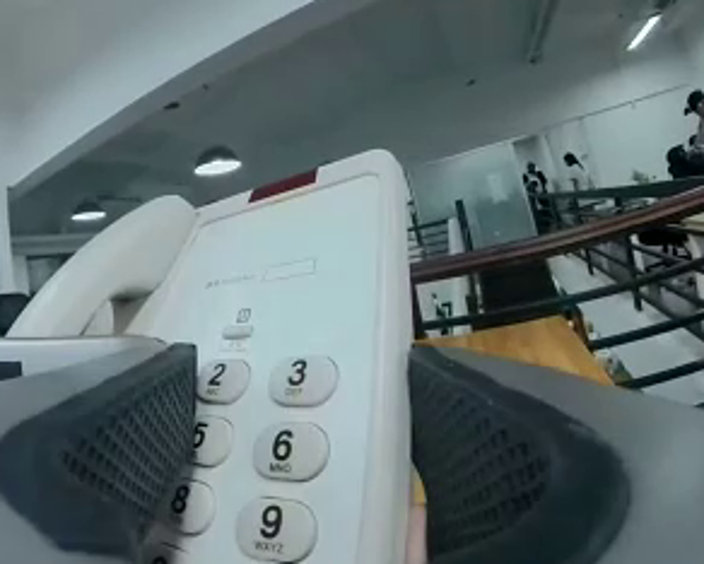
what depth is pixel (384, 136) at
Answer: Depth: 20.8 feet.
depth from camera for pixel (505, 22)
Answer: Maybe 12.8 feet.
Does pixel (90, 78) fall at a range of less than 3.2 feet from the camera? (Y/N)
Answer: N
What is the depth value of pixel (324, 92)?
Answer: It's about 16.1 feet away.
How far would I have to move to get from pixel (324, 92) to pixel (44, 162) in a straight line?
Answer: 13.0 feet
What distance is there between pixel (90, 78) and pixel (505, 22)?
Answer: Estimated: 16.2 feet.
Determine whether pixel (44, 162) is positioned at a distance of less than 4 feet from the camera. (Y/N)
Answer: N
